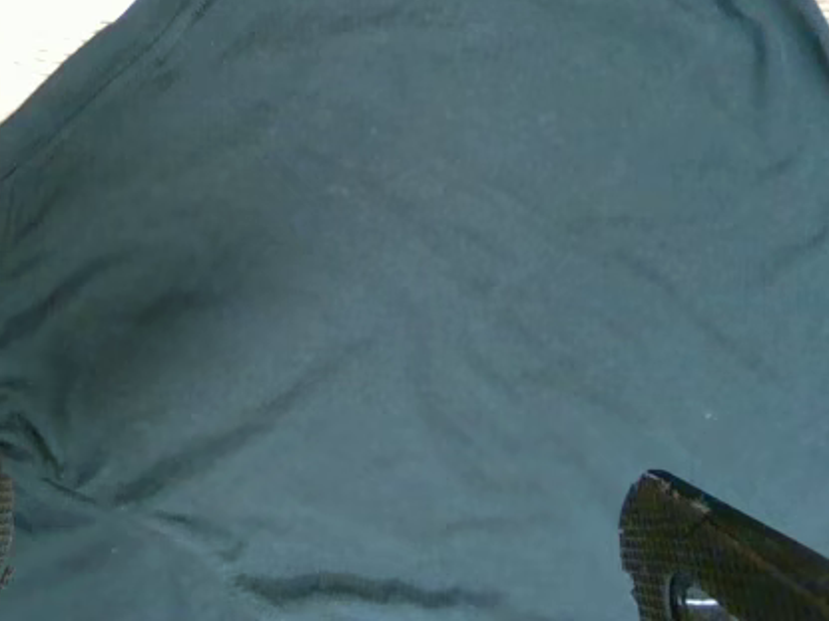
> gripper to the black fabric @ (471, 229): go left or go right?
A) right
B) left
A
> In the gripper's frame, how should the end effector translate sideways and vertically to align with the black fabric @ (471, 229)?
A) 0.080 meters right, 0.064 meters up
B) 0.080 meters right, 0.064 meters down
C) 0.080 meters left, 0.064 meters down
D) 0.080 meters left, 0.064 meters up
B
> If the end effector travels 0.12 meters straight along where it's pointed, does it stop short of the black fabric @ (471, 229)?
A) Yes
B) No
A
